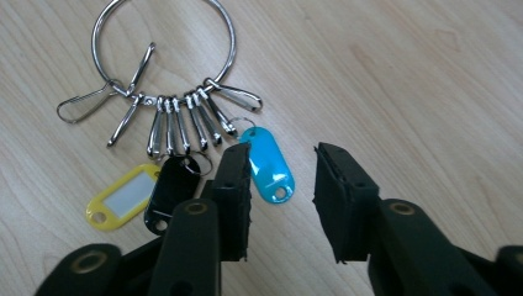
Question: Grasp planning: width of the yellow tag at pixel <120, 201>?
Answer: 2.2 centimetres

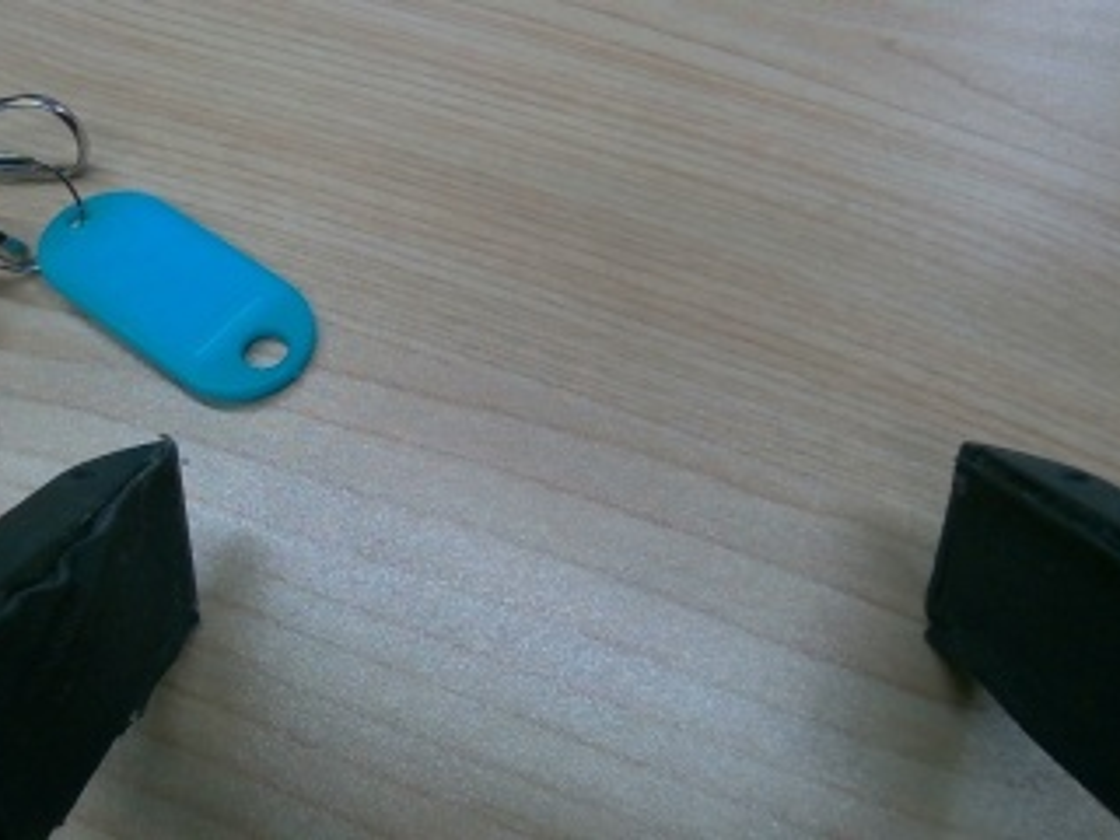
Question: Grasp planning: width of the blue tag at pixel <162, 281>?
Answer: 2.2 centimetres

